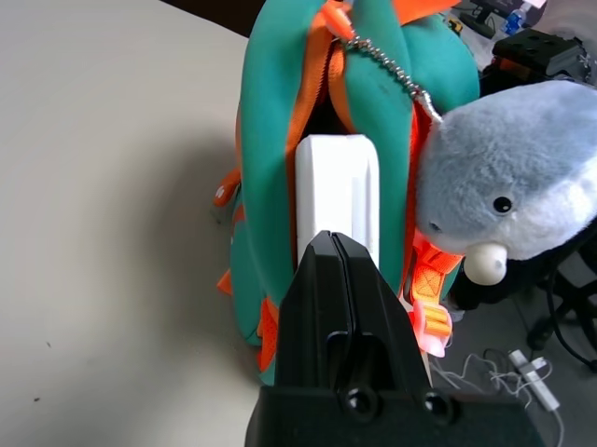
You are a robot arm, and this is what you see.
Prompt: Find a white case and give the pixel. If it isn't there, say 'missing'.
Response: (338,190)

